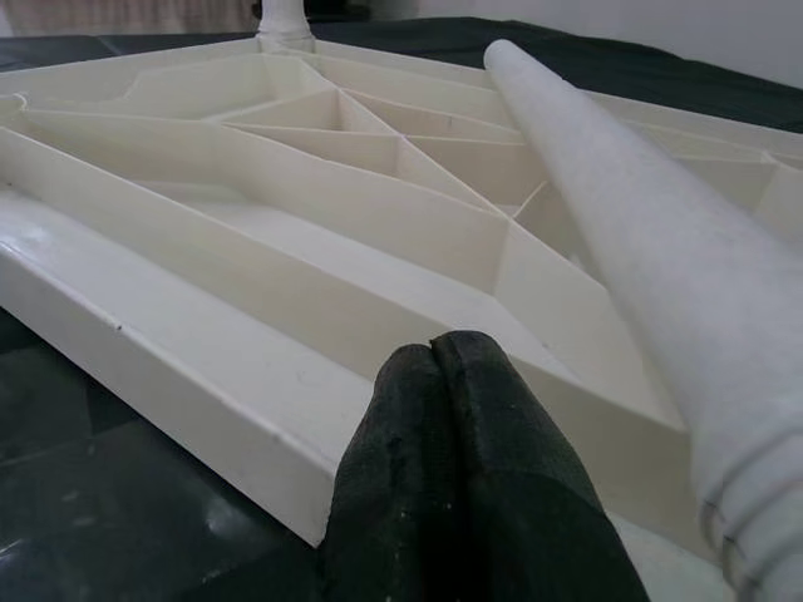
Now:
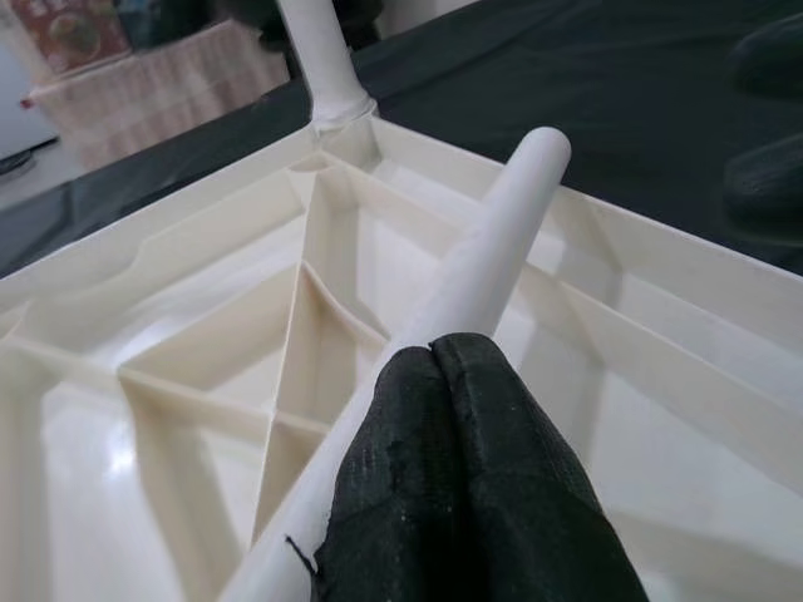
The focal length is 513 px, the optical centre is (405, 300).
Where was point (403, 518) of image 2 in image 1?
on the gripper
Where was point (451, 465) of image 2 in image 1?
on the gripper
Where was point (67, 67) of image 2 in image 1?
out of view
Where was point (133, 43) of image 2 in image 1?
out of view
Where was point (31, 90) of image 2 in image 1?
out of view
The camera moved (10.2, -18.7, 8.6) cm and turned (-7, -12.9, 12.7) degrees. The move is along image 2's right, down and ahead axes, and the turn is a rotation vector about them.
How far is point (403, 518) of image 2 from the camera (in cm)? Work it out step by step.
Match in image 1: it moves with the camera, so can't triangulate
Estimated depth ≈ 5.7 cm
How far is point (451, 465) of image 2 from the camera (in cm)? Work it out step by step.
Match in image 1: it moves with the camera, so can't triangulate
Estimated depth ≈ 6.4 cm
